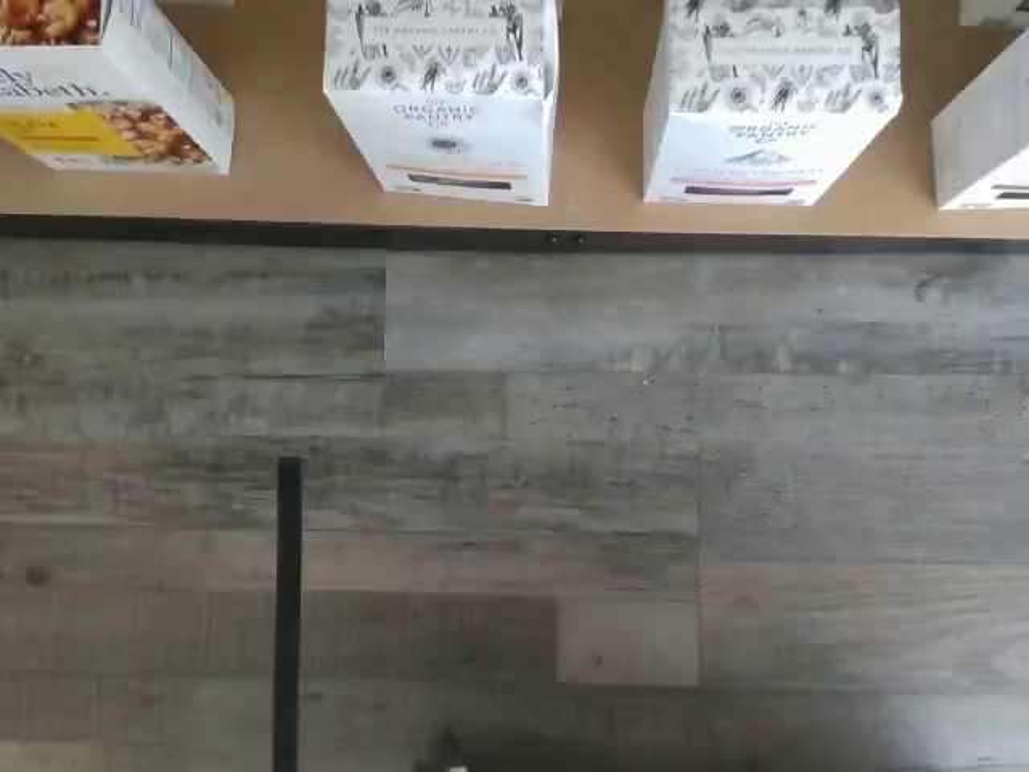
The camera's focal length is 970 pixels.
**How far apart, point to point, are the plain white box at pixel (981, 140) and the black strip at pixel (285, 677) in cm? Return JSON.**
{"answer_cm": 61.1}

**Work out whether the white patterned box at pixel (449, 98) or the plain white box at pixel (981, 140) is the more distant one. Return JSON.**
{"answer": "plain white box"}

